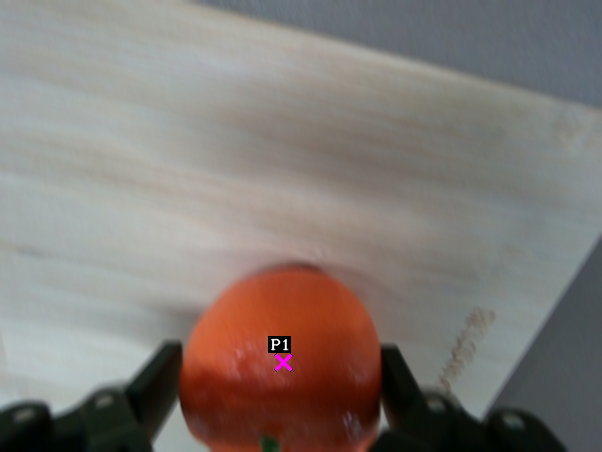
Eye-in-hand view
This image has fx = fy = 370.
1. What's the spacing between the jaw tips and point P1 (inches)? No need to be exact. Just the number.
2
